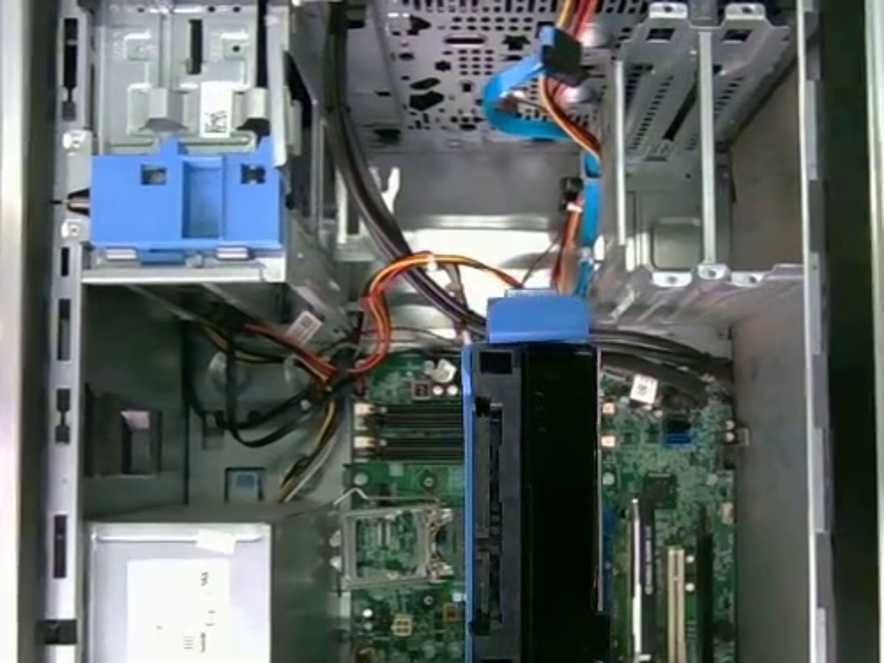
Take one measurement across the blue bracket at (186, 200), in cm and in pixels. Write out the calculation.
Real size ≈ 8.1 cm
Edges: (90, 203), (281, 199)
Size in the image = √((281 − 90)² + (203 − 199)²) = 191 px
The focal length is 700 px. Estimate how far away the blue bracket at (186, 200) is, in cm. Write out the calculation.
Depth = focal length × real size / size in the image = 700 × 8.1 / 191 = 29.7 cm
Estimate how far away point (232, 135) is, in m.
0.304
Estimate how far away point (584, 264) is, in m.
0.392
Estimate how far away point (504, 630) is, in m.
0.125
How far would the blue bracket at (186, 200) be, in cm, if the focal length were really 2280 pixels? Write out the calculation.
Depth = focal length × real size / size in the image = 2280 × 8.1 / 191 = 96.7 cm
